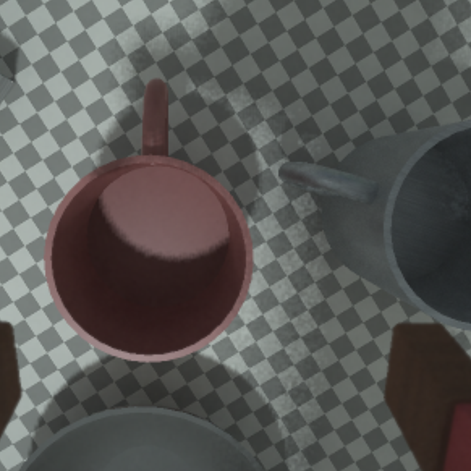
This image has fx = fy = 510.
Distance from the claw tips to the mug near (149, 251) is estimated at 18.1 cm.
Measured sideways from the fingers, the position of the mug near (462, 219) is 14.8 cm to the right.
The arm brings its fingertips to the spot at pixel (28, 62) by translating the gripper 9.6 cm to the left, 5.6 cm up and 19.9 cm forward.
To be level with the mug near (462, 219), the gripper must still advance 18.3 cm.
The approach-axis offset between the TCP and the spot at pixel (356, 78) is 20.4 cm.
